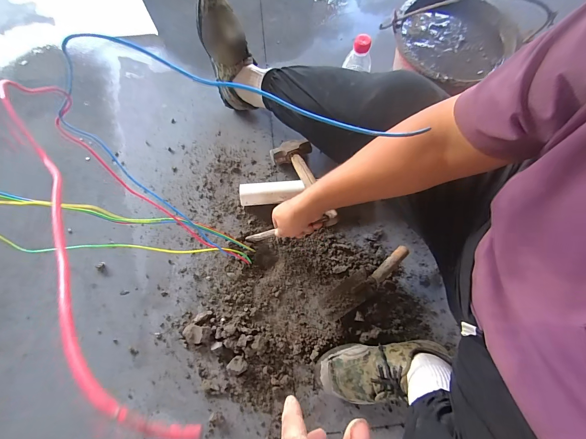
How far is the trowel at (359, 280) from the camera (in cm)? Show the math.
Edges: (321, 313), (409, 250)
Physical size ≈ 23.4 cm
Size in the image = √((409 - 321)² + (313 - 250)²) = 108 px
Focal length ≈ 280 px
Distance = focal length · physical size / size in the image = 280 · 23.4 / 108 = 60.7 cm
